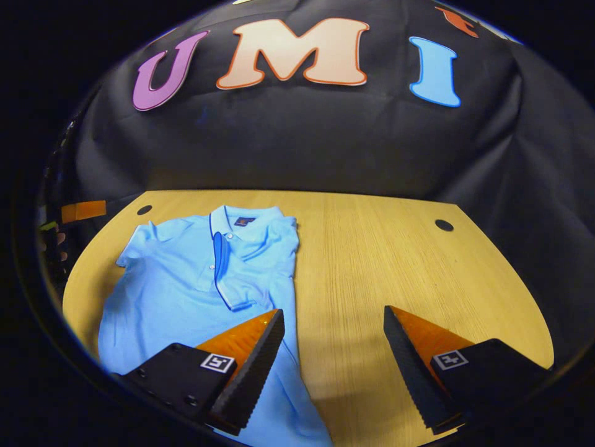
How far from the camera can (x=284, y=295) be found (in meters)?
0.252

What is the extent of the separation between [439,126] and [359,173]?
27.2 cm

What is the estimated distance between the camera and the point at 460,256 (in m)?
0.292

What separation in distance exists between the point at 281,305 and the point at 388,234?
0.261 meters

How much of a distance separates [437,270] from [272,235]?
1.006ft

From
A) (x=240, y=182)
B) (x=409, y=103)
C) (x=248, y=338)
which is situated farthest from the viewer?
(x=240, y=182)

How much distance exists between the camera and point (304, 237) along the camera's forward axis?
373 mm

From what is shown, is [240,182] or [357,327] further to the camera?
[240,182]

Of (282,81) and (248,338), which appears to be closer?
(248,338)

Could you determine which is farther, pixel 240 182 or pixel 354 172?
pixel 240 182

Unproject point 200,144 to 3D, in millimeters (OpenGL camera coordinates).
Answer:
(-283, 246, -468)

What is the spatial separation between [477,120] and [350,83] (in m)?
0.392

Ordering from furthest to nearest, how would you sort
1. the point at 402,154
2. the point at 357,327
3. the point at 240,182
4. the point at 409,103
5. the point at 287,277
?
the point at 240,182
the point at 402,154
the point at 409,103
the point at 287,277
the point at 357,327

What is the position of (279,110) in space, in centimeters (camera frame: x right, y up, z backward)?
(-5.6, 30.0, -39.7)

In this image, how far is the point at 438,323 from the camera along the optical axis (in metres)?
0.189

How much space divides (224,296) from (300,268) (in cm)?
12.9

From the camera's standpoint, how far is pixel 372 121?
0.388 metres

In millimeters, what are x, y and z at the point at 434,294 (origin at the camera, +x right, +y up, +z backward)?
(205, -126, -232)

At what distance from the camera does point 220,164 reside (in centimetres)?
50.7

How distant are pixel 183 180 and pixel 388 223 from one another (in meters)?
0.616

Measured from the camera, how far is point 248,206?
48.1 centimetres

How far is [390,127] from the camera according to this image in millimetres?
390

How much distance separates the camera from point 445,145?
15.19 inches
